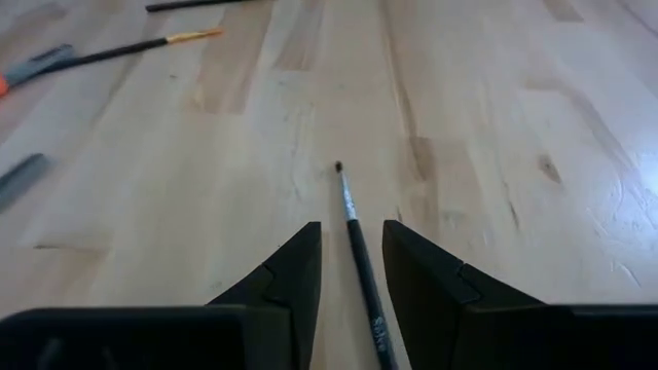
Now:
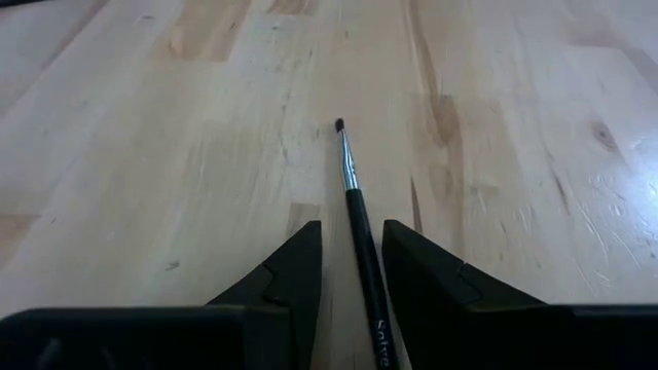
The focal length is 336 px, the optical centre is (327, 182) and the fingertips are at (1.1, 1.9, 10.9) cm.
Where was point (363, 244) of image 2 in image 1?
[363, 263]
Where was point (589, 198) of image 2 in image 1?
[536, 219]
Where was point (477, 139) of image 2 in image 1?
[449, 174]
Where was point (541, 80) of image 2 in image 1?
[500, 122]
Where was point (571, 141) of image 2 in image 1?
[522, 172]
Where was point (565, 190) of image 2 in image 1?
[517, 213]
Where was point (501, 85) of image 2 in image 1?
[468, 128]
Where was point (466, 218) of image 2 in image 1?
[440, 239]
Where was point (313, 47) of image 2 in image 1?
[313, 99]
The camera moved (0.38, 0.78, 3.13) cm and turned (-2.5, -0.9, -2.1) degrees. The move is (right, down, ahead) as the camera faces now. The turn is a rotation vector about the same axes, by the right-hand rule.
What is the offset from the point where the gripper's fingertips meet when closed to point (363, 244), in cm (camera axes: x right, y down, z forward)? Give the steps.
Match in image 1: (363, 263)
Lens distortion: small
Without the rotation = (363, 263) rotated by (2.5, 0.9, 2.1) degrees = (365, 249)
Shift in y = 249 - 244 = 5 px, too small to triangulate
Estimated depth ≈ 10.0 cm
Right of the camera = (x - centre x) × depth / focal length = (363 - 327) × 10.0 / 336 = 1.1 cm
Down from the camera = (y - centre y) × depth / focal length = (244 - 182) × 10.0 / 336 = 1.8 cm
From the fingertips = (right, down, depth) - fingertips = (1.1, 1.8, 10.0) - (1.1, 1.9, 10.9) = (0.0, -0.1, -0.9) cm
Between the fingers? yes
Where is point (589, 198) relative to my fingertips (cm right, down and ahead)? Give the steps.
Match in image 1: (536, 219)
Lens distortion: small
Without the rotation = (536, 219) rotated by (2.5, 0.9, 2.1) degrees = (541, 212)
Shift in x = 541 - 589 = -48 px
Pixels from centre = 541 - 327 = 214 px
Depth = (focal length × move right - pixels from centre × move ahead) / shift = (336 × 0.38 - 214 × 3.13) / (-48) = (127.68 - 669.82) / (-48) = -542.14 / (-48) = 11.3 cm
Right of the camera ≈ 9.0 cm
Down from the camera ≈ 0.6 cm
From the fingertips = (right, down, depth) - fingertips = (9.0, 0.6, 11.3) - (1.1, 1.9, 10.9) = (7.9, -1.3, 0.4) cm
Between the fingers? no
